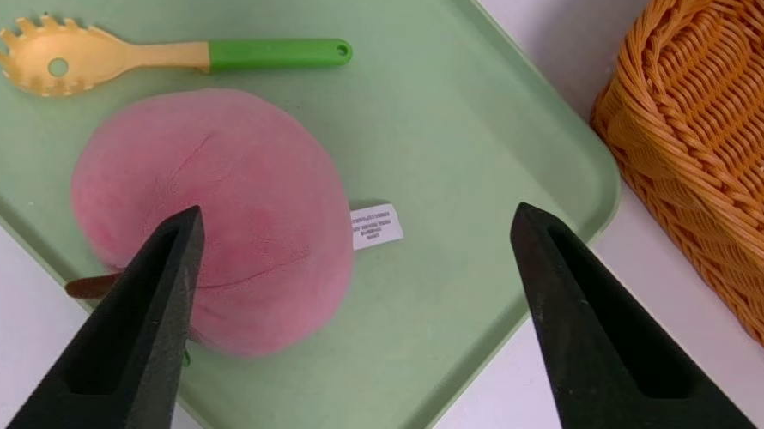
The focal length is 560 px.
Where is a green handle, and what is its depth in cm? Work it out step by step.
Location: (232, 53)
Endpoints: (210, 56), (351, 50)
Span in the image = √((351 − 210)² + (56 − 50)²) = 141 px
Physical span ≈ 7.7 cm
Depth = focal length × physical span / span in the image = 560 × 7.7 / 141 = 30.6 cm
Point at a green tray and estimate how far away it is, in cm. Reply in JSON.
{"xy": [453, 137], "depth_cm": 31.6}
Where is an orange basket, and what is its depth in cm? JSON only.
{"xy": [724, 100], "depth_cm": 34.1}
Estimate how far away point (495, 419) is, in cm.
30.7
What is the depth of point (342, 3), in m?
0.312
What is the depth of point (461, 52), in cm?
32.2
